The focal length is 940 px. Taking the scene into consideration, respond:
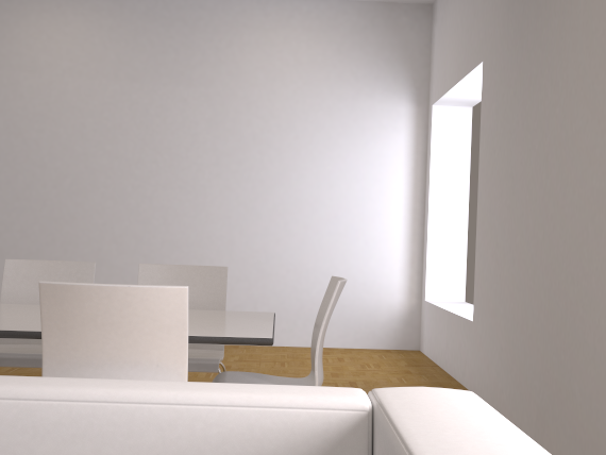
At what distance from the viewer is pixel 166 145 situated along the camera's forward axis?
373 inches

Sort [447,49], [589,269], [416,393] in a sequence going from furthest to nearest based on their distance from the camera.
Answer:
1. [447,49]
2. [589,269]
3. [416,393]

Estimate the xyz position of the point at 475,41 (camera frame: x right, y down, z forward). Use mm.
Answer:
(1335, -1431, 7268)

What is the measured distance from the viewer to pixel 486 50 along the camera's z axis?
6.87 m

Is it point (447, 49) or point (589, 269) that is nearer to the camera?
point (589, 269)

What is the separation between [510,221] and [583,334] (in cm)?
160

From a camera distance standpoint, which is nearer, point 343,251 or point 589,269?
point 589,269

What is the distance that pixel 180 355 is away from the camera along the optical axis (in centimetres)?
311

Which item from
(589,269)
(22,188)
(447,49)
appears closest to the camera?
(589,269)

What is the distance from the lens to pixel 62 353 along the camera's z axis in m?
3.09

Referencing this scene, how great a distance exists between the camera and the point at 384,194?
374 inches

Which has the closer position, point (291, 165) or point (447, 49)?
point (447, 49)

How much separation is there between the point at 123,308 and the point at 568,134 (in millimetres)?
2712

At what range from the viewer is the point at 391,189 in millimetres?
9505

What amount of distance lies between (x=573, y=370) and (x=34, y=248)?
6.31 meters

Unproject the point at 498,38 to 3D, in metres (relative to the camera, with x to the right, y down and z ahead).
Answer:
(1.35, -1.30, 6.50)

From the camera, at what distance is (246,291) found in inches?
372

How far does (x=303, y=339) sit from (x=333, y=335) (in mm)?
303

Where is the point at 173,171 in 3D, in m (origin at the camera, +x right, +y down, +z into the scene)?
(-1.28, -0.55, 9.46)

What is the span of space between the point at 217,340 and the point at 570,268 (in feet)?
6.72

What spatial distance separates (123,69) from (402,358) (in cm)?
395

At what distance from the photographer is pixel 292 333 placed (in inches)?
373

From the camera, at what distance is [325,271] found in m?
9.48
